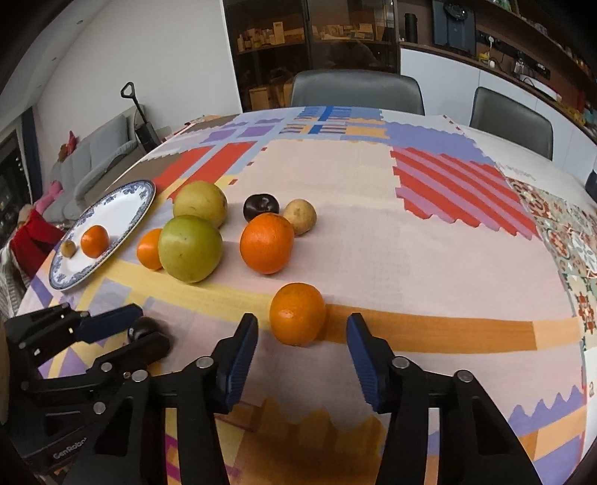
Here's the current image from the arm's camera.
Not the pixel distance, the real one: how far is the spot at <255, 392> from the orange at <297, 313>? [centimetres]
5.2 cm
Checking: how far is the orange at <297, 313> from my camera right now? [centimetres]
11.0 cm
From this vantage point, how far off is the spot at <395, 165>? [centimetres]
25.3 cm
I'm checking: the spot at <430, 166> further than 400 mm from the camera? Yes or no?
No
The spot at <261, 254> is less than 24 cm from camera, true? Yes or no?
Yes
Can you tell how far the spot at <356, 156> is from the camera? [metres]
0.274 m
